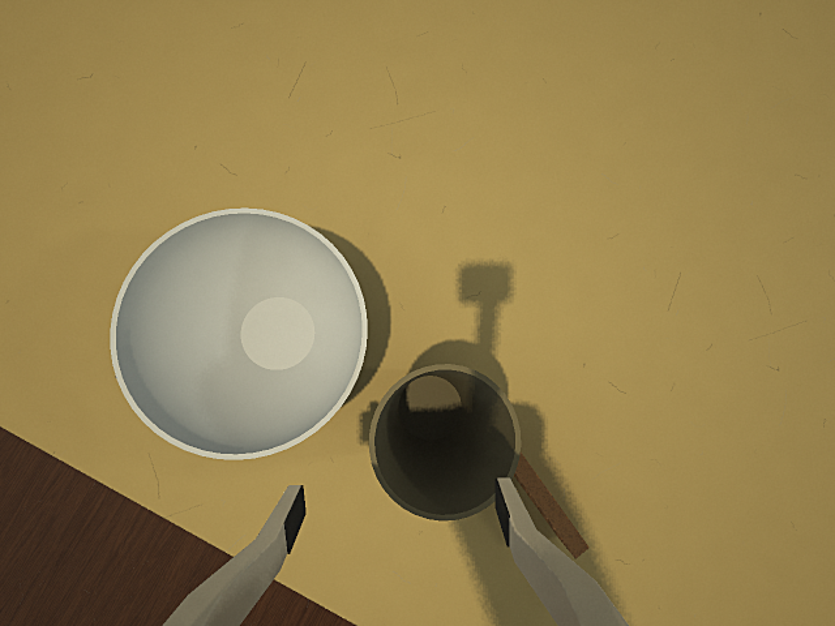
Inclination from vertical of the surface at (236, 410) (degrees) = 38
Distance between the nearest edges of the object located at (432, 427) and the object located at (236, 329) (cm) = 2.2
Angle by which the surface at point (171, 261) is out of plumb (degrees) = 18
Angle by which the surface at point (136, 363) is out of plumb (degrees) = 14
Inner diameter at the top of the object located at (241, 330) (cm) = 14.8
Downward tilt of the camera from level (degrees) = 85
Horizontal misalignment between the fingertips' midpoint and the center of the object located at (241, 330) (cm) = 12.3
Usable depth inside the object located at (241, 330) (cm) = 6.7
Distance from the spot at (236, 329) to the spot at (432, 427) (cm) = 17.3
